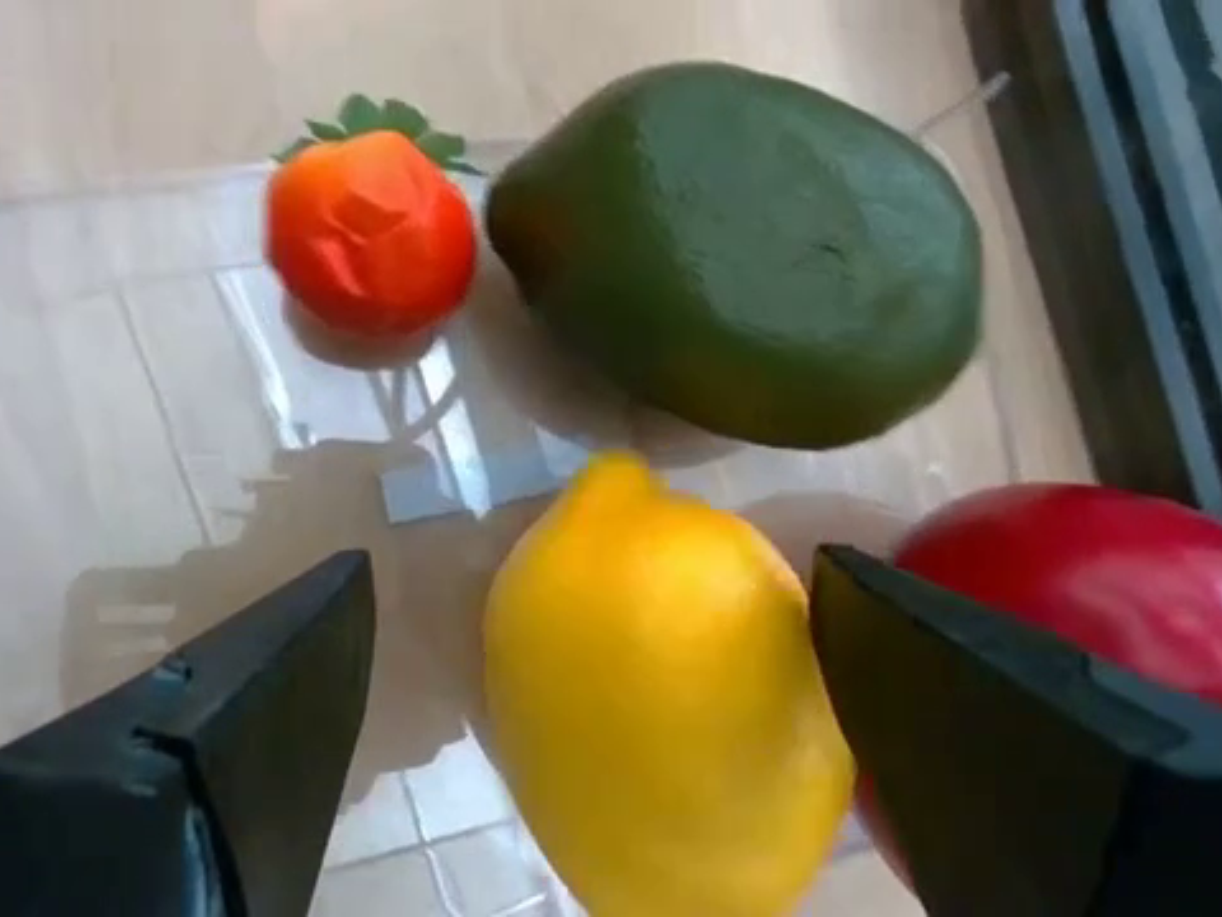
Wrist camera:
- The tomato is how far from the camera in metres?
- 0.116 meters
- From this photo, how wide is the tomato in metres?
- 0.031 meters
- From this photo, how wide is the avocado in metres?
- 0.070 meters
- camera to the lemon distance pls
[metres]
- 0.101 meters
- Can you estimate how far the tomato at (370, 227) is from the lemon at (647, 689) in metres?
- 0.072 meters
